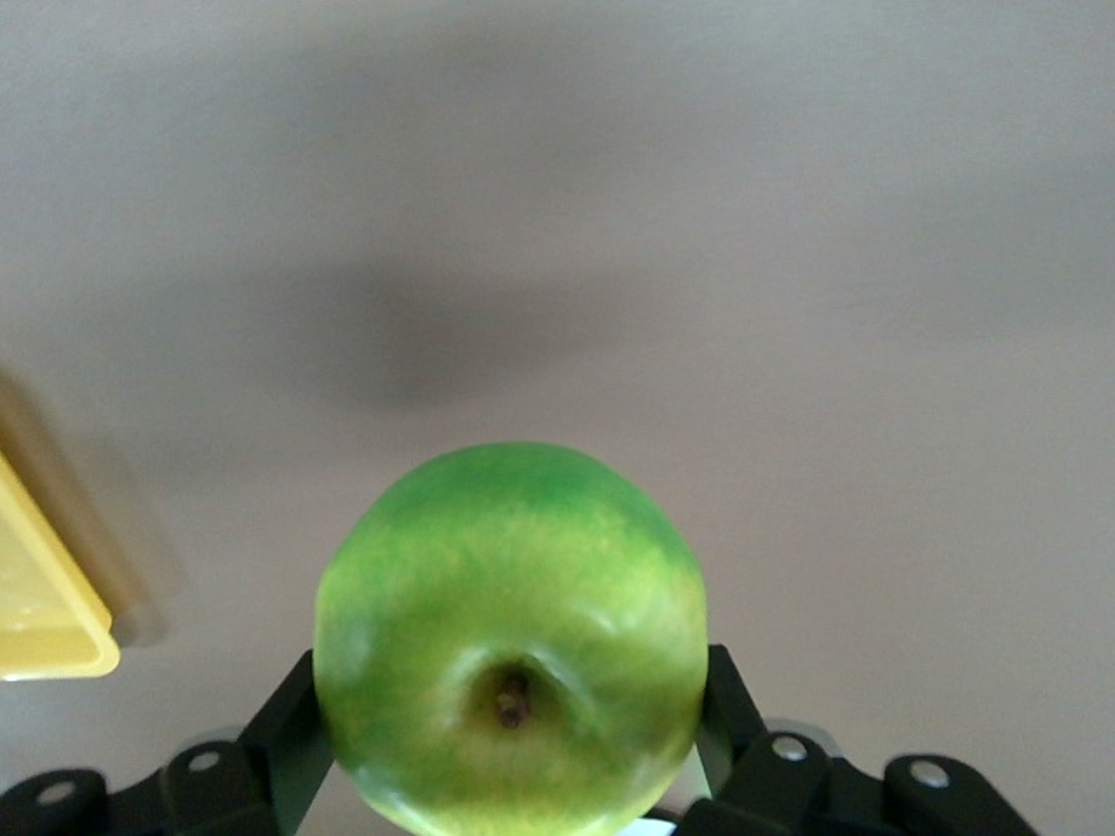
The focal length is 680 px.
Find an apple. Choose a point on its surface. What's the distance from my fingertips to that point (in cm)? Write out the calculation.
Where the fingertips would meet: pixel (517, 666), depth ≈ 16.4 cm
Apple: pixel (513, 634), depth ≈ 11.7 cm
Forward = object depth − fingertip depth = 11.7 − 16.4 = -4.7 cm
Right of the fingertips ≈ 0.2 cm
Down from the fingertips ≈ -2.3 cm
Total distance = √(forward² + right² + down²) = √((-4.7)² + 0.2² + (-2.3)²) = 5.2 cm
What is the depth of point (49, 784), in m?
0.098
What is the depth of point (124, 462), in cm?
43.3
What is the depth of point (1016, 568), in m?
0.437
